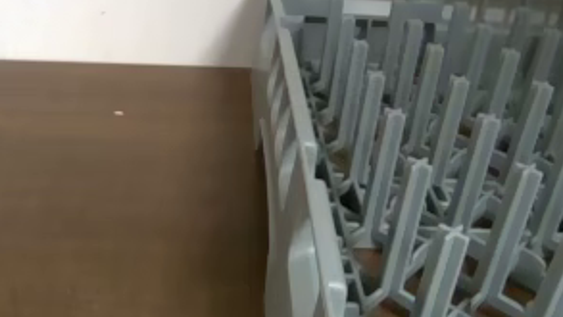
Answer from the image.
Does the point at [229, 14] fall at a range of less than 100 centimeters from the camera?
yes

Tell me which of the point at [333, 104] and the point at [95, 264] is more distant from the lens.
the point at [333, 104]

which is nearer, the point at [33, 246] or the point at [2, 2]
the point at [33, 246]

Work out whether the point at [18, 266] or the point at [227, 39] is the more distant one.
the point at [227, 39]

